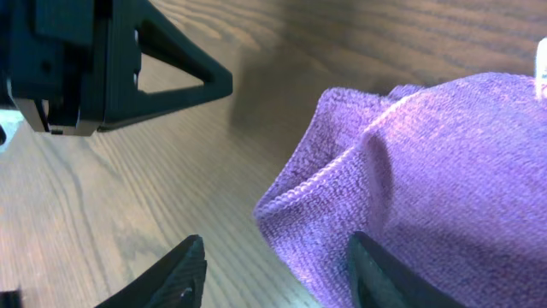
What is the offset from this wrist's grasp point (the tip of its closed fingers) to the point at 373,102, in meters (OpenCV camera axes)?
(0.046, -0.057, 0.029)

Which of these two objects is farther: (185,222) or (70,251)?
(70,251)

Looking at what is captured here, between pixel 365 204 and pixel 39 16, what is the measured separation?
12.8 centimetres

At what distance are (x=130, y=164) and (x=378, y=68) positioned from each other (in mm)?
256

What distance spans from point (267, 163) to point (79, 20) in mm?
131

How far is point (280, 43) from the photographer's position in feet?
0.749

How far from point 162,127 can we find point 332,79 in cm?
17.9

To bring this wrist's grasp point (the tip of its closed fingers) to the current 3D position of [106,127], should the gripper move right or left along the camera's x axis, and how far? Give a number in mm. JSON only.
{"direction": "left", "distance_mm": 76}

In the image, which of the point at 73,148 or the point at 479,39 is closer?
the point at 479,39

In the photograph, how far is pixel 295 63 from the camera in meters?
0.213

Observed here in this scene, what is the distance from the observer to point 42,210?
373 mm

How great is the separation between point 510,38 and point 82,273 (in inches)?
15.31

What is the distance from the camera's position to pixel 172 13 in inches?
13.61

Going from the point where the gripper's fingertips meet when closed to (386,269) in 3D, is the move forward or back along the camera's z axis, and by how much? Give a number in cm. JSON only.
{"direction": "back", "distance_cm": 2.8}

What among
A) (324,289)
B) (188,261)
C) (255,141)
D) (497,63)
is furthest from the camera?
(255,141)

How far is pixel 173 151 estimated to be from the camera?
0.852 feet

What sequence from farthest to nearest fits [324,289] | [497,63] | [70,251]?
[70,251], [497,63], [324,289]

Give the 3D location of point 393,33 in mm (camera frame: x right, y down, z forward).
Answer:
(79, -76, 177)

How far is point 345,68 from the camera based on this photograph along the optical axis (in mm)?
188

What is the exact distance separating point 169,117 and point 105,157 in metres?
0.111

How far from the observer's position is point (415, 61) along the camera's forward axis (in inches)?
6.45

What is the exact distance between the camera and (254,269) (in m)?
0.179

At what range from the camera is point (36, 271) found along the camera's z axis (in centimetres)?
33.1

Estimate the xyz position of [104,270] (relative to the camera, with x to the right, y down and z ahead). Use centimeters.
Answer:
(-15.9, 11.2, 26.2)

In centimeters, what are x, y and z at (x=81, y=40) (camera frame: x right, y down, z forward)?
(-7.0, -4.2, 10.2)

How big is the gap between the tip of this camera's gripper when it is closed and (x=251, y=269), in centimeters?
9.5
